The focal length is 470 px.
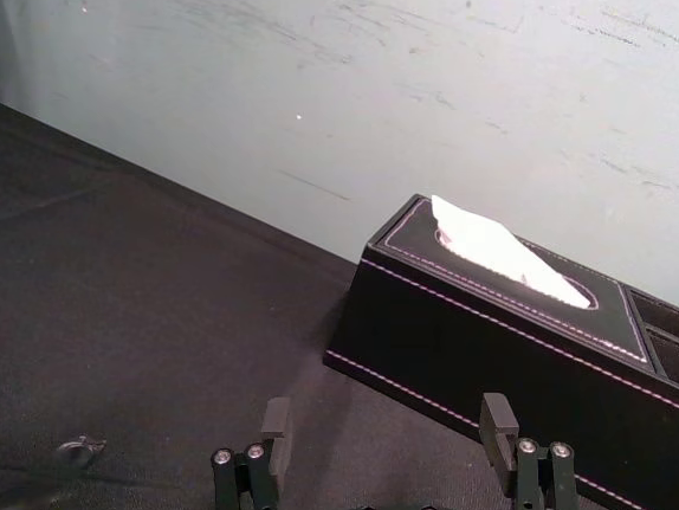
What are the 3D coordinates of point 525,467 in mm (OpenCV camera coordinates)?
(59, 68, 143)

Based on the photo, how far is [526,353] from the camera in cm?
25.6

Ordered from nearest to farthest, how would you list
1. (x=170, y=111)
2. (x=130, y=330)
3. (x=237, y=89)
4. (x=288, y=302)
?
(x=130, y=330) → (x=288, y=302) → (x=237, y=89) → (x=170, y=111)

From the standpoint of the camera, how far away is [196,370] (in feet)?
0.914

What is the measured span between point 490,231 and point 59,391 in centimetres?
26.9

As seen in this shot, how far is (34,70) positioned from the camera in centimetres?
85.4

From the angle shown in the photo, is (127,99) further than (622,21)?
Yes

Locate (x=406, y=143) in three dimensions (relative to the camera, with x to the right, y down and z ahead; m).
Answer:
(0.093, -0.155, 0.651)

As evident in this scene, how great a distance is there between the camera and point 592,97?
549 mm

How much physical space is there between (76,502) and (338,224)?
1.879 feet

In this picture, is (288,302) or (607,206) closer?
(288,302)

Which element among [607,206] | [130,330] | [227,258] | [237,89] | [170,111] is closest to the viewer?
[130,330]

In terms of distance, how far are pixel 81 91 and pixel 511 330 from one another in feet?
2.831

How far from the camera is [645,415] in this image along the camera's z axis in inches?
9.58

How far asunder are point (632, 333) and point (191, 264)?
1.033 feet

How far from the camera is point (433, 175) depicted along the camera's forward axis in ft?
2.141

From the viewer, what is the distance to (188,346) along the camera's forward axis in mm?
294

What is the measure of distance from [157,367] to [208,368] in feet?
0.094

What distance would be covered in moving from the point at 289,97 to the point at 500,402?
2.007ft

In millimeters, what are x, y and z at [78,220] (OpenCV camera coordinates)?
(-208, -27, 379)

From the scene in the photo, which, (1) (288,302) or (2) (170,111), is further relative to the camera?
(2) (170,111)

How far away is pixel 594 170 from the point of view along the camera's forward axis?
0.576 m

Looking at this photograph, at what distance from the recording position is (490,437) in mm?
161
